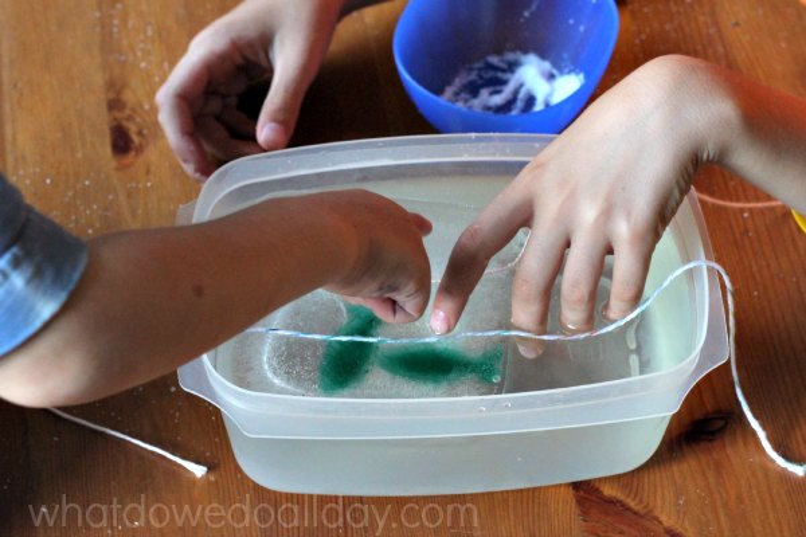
<question>Quick sanity check: the clear plastic container at (477, 420) more than 80 centimeters out from the camera?</question>
<answer>No</answer>
<question>Kindly provide the distance between pixel (324, 384) and the clear plastic container at (477, 420). [centimetres]</question>
<answer>10.2 centimeters</answer>
<question>Range to pixel (324, 384)? [centimetres]</question>
<answer>57.3 centimeters</answer>
<question>Need to know if pixel (794, 192) is further from the camera than pixel (258, 230).</question>
<answer>Yes</answer>
